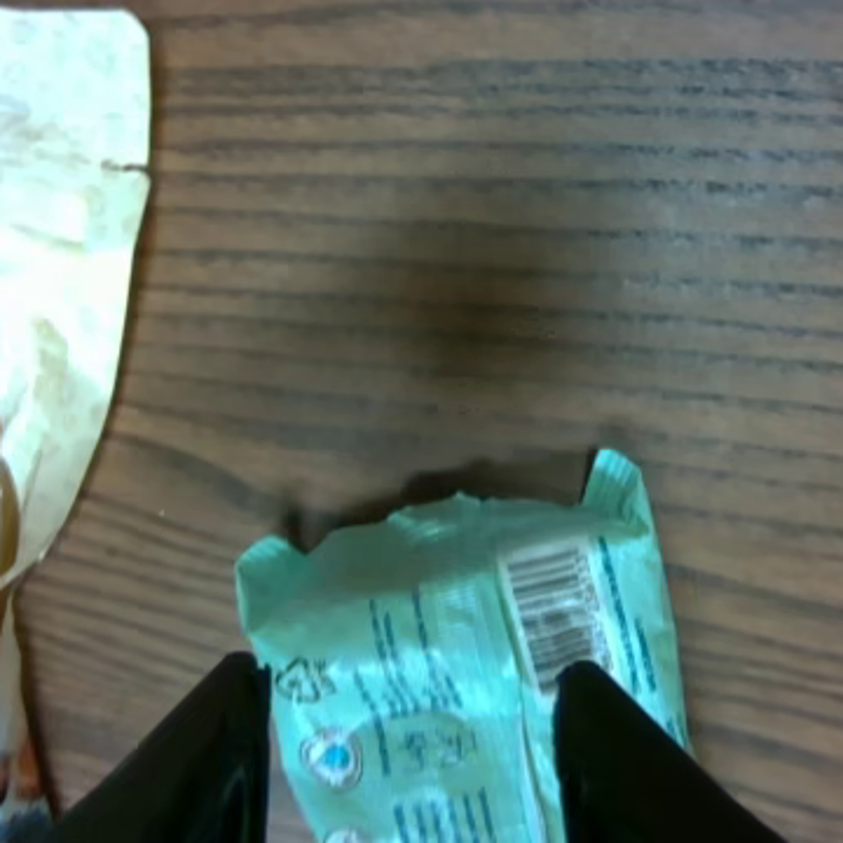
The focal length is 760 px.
**Question:** If my eyes are on the green packet at (420, 624) and I'm where the camera is, should I glance left or right to spot the small barcode at (549, 581)? Format: JSON
**Answer:** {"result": "right"}

**Question:** Suppose the picture is spun 180°: on which side of the small barcode at (549, 581) does the green packet at (420, 624) land, right or left? Format: JSON
**Answer:** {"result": "right"}

